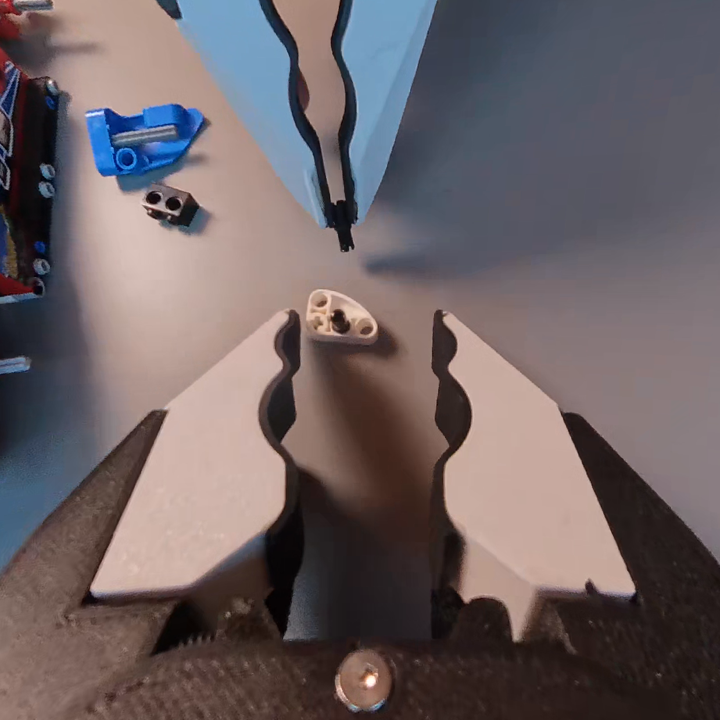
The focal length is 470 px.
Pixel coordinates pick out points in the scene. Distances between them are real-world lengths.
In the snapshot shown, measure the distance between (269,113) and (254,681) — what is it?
4.81 inches

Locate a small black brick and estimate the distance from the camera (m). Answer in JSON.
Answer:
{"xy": [170, 204], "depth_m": 0.170}

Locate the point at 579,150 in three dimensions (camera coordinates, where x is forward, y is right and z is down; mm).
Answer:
(167, 79, -75)

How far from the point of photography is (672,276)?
6.01 inches

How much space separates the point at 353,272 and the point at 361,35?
7.0 centimetres

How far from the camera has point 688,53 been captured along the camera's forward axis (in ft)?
0.567

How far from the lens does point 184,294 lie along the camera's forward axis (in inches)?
6.61

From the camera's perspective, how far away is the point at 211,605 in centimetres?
6.4

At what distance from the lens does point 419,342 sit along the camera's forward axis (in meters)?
0.156

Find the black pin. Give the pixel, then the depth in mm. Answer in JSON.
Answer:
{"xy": [343, 232], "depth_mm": 152}

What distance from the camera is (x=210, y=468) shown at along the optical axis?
0.081 m

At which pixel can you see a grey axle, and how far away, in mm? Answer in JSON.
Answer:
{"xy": [149, 136], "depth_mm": 172}

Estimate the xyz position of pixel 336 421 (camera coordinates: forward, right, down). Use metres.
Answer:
(0.152, -0.008, 0.020)

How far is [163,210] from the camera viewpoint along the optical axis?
0.168 meters

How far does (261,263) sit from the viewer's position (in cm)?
16.8

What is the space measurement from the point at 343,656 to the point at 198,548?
2.7 cm
